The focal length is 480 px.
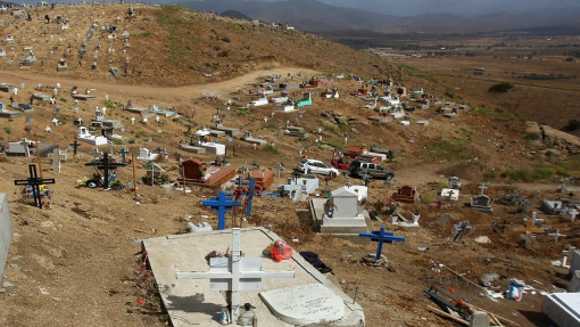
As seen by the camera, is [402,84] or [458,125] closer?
[458,125]

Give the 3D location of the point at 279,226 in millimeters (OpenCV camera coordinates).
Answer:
(-353, 1757, 13477)

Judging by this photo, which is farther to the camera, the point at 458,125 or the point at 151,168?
the point at 458,125

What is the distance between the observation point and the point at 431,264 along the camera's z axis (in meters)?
12.2

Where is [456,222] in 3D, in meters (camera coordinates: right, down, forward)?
(5.69, 2.07, 17.37)

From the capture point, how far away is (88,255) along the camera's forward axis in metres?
8.67

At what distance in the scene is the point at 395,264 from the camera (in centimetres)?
1178

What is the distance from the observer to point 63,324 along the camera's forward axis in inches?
242

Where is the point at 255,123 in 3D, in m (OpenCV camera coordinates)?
(-2.39, -2.59, 31.48)

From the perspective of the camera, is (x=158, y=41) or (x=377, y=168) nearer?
(x=377, y=168)

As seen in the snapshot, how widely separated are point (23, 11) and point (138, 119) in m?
38.8

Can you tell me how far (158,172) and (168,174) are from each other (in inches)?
26.1

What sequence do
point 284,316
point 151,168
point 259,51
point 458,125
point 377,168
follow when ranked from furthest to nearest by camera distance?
point 259,51, point 458,125, point 377,168, point 151,168, point 284,316

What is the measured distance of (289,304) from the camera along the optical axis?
271 inches

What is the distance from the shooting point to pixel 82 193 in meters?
13.1

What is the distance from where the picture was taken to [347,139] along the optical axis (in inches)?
1294

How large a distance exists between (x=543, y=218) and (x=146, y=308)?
16.5 metres

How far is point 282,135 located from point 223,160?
27.8 ft

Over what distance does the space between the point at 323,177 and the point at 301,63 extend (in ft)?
101

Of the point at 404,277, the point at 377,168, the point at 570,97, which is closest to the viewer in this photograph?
the point at 404,277

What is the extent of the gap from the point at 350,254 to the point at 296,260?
12.2 ft

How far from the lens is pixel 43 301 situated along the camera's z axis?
21.6 feet

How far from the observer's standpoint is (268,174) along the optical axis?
19.5 metres
